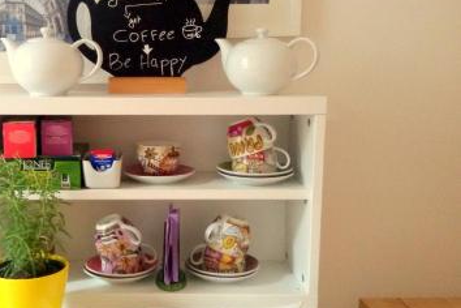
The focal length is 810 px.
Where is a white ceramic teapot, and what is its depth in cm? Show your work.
Pixel: (48, 64)
Opposite edges: (9, 61), (100, 65)
Apparent span = sqrt((100 - 9)**2 + (65 - 61)**2) = 91 px
Physical span ~ 17.4 cm
Depth = focal length * physical span / apparent span = 810 * 17.4 / 91 = 154.9 cm
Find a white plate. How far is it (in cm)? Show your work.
Pixel: (257, 179)
Opposite edges: (218, 172), (291, 178)
Apparent span = sqrt((291 - 218)**2 + (178 - 172)**2) = 73 px
Physical span ~ 14.4 cm
Depth = focal length * physical span / apparent span = 810 * 14.4 / 73 = 159.8 cm
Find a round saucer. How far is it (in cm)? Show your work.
Pixel: (231, 172)
Opposite edges: (216, 169), (292, 172)
Apparent span = sqrt((292 - 216)**2 + (172 - 169)**2) = 76 px
Physical span ~ 15.7 cm
Depth = focal length * physical span / apparent span = 810 * 15.7 / 76 = 167.3 cm
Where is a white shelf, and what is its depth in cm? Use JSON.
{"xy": [151, 103], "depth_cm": 152.4}
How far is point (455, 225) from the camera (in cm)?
181.9
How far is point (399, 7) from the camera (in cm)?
175.5
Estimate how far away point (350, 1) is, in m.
1.754
